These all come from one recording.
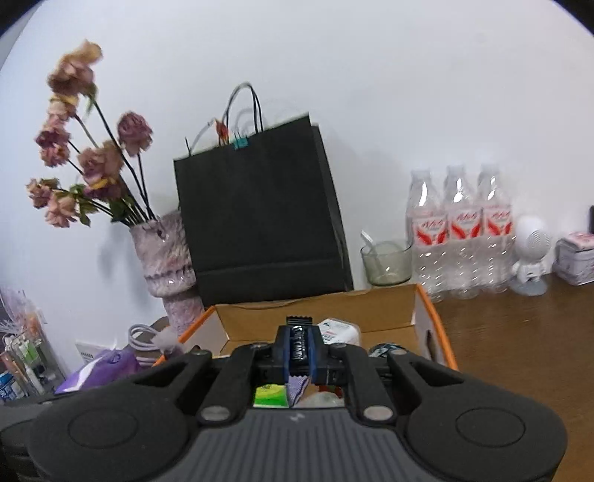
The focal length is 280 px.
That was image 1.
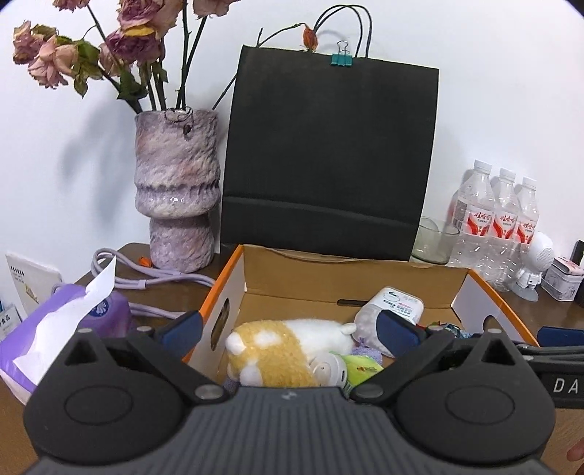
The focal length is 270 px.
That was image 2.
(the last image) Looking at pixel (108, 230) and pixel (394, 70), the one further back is pixel (108, 230).
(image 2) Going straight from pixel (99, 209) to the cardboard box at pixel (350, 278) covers 21 inches.
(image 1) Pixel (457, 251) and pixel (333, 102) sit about 13 inches from each other.
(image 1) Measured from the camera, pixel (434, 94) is 14 inches away.
